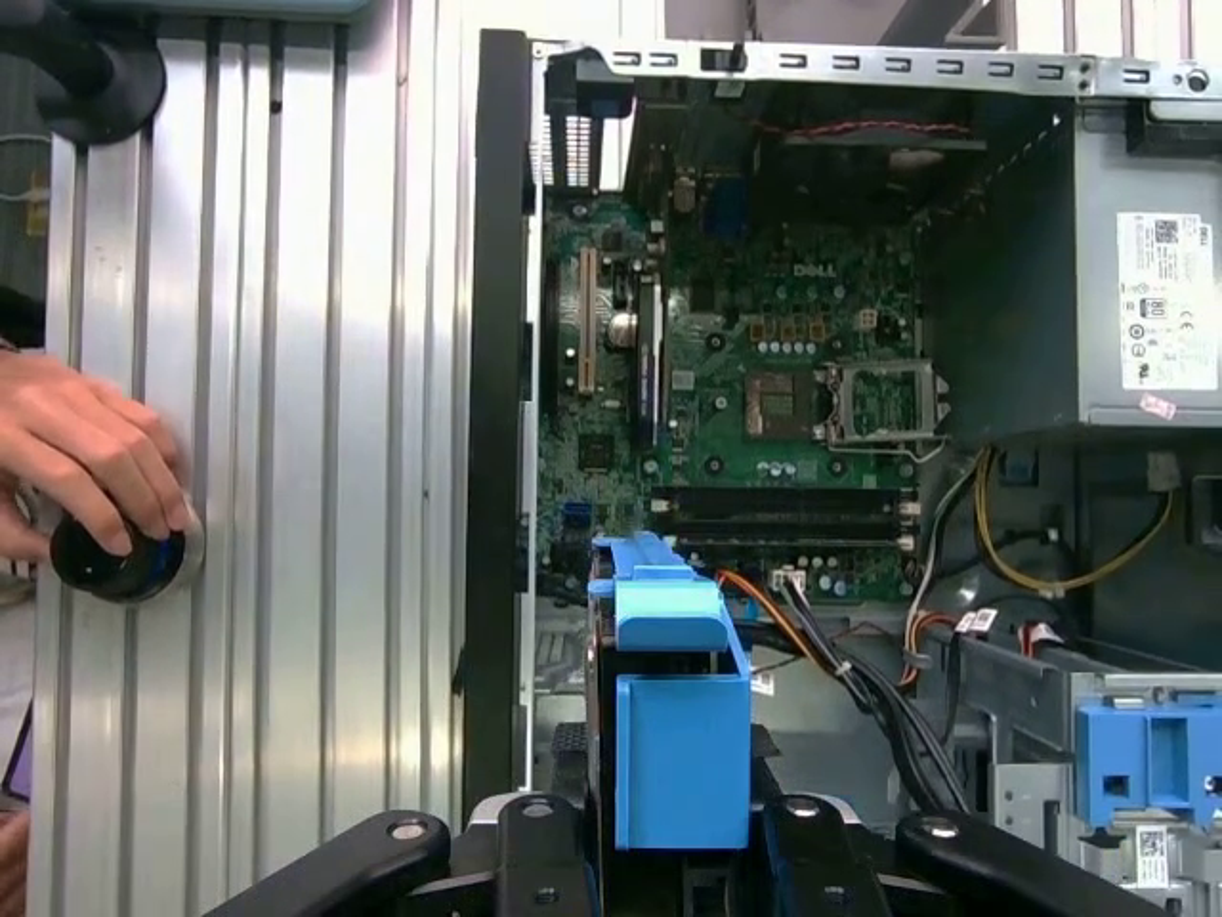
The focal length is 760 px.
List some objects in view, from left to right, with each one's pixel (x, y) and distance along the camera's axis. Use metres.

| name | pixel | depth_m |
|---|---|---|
| green motherboard | [774, 342] | 0.455 |
| black cable bundle | [928, 774] | 0.362 |
| gray power supply | [1081, 289] | 0.326 |
| yellow cable | [1116, 564] | 0.402 |

